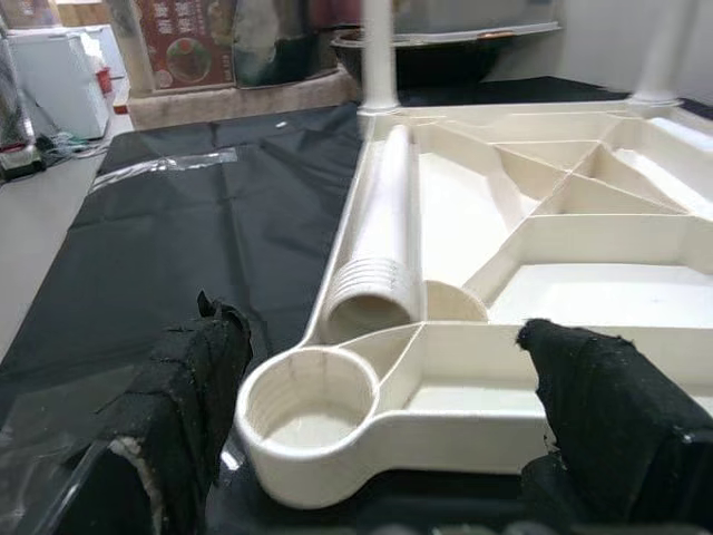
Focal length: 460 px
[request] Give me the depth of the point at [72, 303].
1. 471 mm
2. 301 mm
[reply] 2.
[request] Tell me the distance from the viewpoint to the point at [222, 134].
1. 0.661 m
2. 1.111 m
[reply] 1.
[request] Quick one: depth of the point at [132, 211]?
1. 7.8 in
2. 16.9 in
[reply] 2.
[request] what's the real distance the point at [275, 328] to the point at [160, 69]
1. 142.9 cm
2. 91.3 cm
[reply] 2.
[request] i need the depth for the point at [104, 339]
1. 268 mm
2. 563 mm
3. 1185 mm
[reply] 1.
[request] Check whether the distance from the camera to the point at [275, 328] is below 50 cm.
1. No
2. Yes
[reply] 2.
